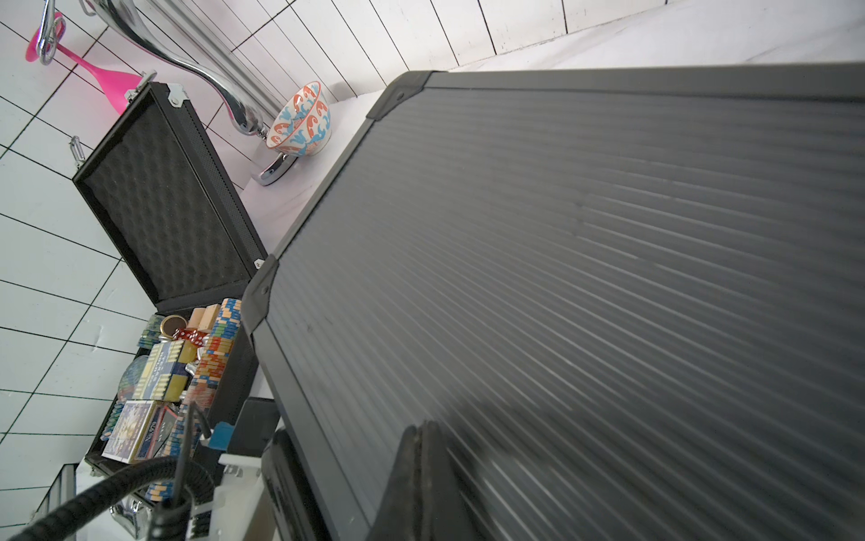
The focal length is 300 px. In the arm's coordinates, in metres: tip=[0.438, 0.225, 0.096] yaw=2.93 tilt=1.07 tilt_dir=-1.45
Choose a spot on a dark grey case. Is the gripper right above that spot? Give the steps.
Dark grey case: pixel (566, 267)
Where the gripper would land: (435, 446)
Offset right in the image ≈ 0.051 m
Offset up in the image ≈ 0.049 m
Image right, in the arm's axes = (cos(yaw), sin(yaw)) = (cos(2.93), sin(2.93)) = (-0.978, 0.210)
Image up, in the arm's axes = (-sin(yaw), cos(yaw)) = (-0.210, -0.978)
Move = offset right * image right + offset up * image up = 0.051 * (-0.978, 0.210) + 0.049 * (-0.210, -0.978) = (-0.060, -0.037) m
Goal = tip + move = (0.438, 0.225) + (-0.060, -0.037) = (0.378, 0.188) m
Length of the move = sqrt((-0.060)^2 + (-0.037)^2) = 0.070 m
Lined up (within 0.02 m)? 0.070 >= 0.02, so no
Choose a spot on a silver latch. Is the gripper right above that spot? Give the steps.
Silver latch: pixel (175, 89)
Where the gripper would land: (435, 446)
Offset right in the image ≈ -0.271 m
Offset up in the image ≈ 0.313 m
Image right, in the arm's axes = (cos(yaw), sin(yaw)) = (cos(2.93), sin(2.93)) = (-0.978, 0.210)
Image up, in the arm's axes = (-sin(yaw), cos(yaw)) = (-0.210, -0.978)
Move = offset right * image right + offset up * image up = -0.271 * (-0.978, 0.210) + 0.313 * (-0.210, -0.978) = (0.199, -0.363) m
Goal = tip + move = (0.438, 0.225) + (0.199, -0.363) = (0.637, -0.138) m
Length of the move = sqrt(0.199^2 + (-0.363)^2) = 0.414 m
Lined up (within 0.02 m)? 0.414 >= 0.02, so no
